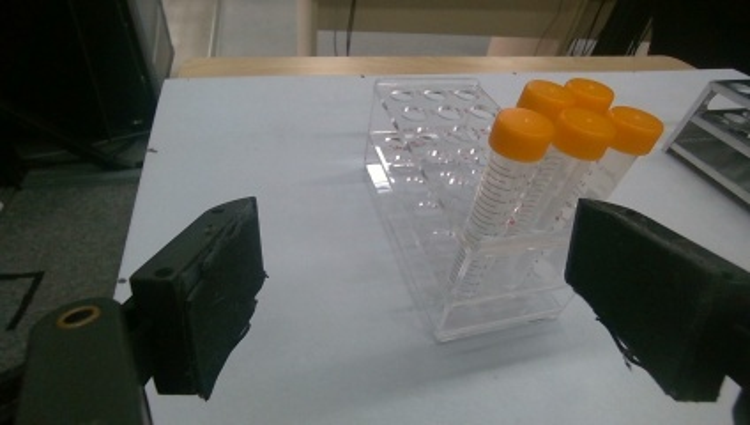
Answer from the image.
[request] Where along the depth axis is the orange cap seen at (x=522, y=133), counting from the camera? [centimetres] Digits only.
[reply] 13.1
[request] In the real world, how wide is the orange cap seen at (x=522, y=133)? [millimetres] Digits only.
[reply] 20
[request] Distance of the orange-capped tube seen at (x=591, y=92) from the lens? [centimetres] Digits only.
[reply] 16.2
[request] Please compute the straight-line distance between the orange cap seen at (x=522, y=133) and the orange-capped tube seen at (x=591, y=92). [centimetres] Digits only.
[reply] 5.8
